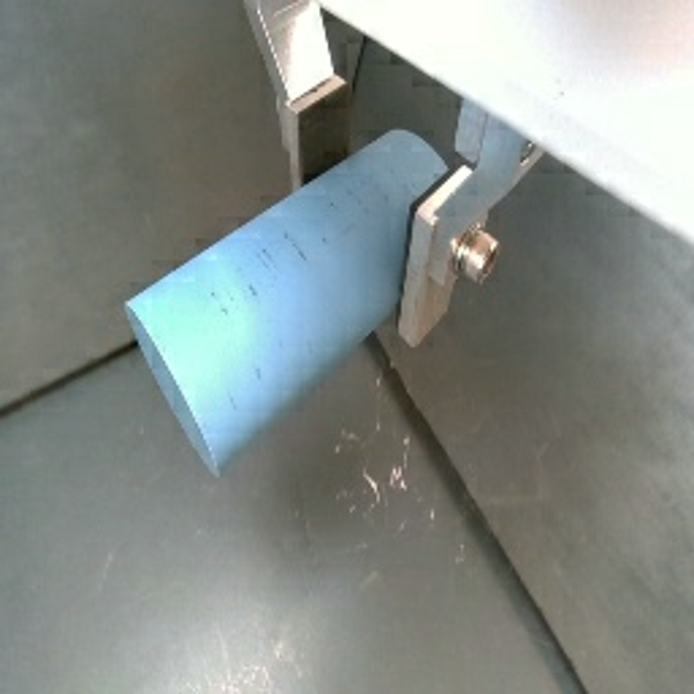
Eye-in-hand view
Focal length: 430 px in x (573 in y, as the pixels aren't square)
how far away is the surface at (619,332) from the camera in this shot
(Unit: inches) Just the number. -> 7.6
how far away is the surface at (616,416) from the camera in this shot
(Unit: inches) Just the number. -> 7.5
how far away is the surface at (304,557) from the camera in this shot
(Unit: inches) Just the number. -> 8.7
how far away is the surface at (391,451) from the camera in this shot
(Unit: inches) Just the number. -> 9.7
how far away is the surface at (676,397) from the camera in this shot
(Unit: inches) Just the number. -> 7.1
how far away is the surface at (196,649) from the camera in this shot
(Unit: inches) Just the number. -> 7.9
